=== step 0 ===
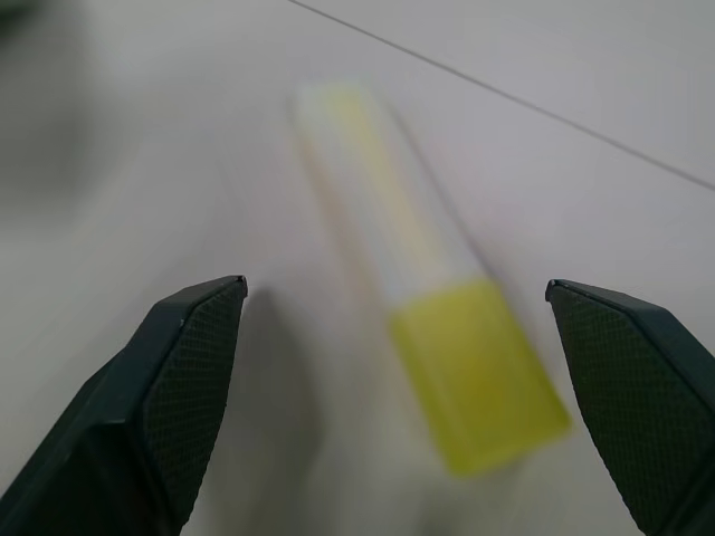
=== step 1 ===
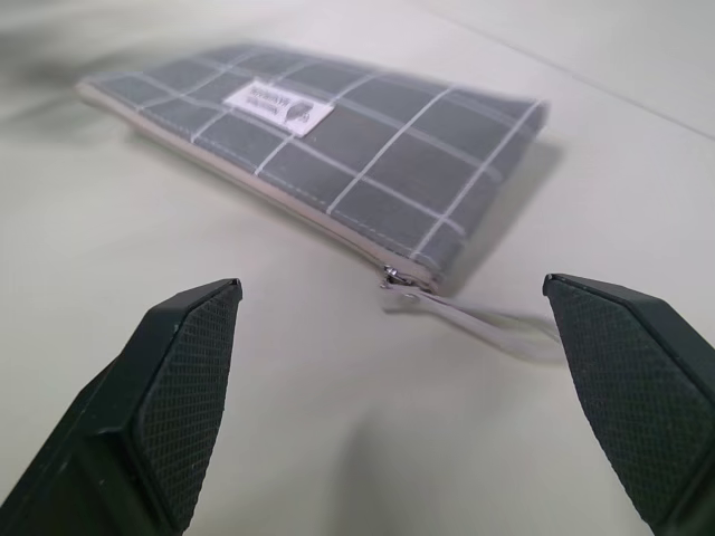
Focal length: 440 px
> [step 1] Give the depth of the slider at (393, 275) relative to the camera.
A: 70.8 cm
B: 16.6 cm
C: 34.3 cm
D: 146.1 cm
B
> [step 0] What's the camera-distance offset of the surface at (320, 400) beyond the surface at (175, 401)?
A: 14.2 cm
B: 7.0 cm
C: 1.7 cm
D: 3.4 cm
D
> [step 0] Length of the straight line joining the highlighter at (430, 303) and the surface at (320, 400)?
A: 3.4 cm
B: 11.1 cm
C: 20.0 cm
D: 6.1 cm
A
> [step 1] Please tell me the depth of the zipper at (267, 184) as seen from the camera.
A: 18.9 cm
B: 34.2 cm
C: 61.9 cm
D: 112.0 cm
A
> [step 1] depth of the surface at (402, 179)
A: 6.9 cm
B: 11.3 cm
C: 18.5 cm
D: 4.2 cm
C
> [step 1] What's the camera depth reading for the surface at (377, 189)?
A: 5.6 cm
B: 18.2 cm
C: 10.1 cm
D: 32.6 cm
B
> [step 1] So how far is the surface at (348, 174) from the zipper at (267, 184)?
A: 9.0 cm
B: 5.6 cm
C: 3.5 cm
C
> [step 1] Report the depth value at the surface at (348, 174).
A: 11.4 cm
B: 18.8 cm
B
